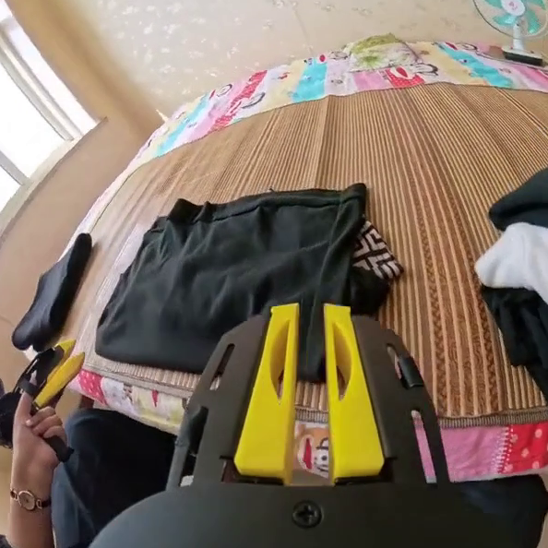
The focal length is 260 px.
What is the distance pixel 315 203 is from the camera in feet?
1.352

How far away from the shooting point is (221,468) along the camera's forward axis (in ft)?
0.172

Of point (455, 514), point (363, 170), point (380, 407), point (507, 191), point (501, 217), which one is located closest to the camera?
point (455, 514)

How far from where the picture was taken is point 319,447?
22.9 centimetres

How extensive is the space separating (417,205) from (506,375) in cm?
26.5

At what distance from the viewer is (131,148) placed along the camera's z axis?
5.669 ft

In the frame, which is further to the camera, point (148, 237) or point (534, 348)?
point (148, 237)

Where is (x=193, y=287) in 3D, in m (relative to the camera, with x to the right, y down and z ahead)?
(-0.127, 0.019, 0.401)

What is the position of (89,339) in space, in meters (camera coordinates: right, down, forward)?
(-0.418, 0.126, 0.494)

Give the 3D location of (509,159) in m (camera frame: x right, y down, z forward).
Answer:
(0.417, -0.236, 0.331)

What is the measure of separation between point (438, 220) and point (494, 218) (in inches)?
3.25

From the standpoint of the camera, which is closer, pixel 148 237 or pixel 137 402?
pixel 137 402

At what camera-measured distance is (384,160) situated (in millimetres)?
437

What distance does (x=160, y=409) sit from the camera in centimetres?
31.7

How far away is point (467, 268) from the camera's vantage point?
25.9 cm

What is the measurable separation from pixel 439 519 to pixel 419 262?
307 millimetres

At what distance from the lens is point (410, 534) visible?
0.029 m

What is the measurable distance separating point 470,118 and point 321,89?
1.835 feet

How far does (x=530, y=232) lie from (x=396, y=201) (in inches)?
8.72

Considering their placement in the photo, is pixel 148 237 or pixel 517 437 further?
pixel 148 237

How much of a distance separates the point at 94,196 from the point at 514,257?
79.36 inches

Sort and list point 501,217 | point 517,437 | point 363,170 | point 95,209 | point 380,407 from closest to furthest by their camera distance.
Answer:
point 380,407
point 517,437
point 501,217
point 363,170
point 95,209

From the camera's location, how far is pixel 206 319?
350 mm
